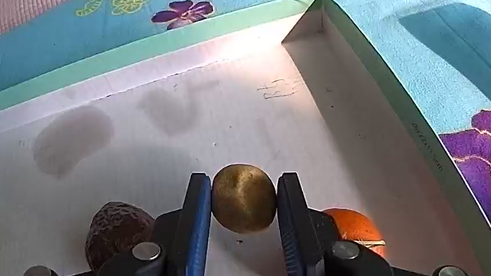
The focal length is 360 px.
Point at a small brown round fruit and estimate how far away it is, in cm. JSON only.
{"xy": [242, 189], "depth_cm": 11.8}
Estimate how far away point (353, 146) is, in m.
0.17
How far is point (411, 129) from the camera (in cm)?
14.7
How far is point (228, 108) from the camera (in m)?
0.20
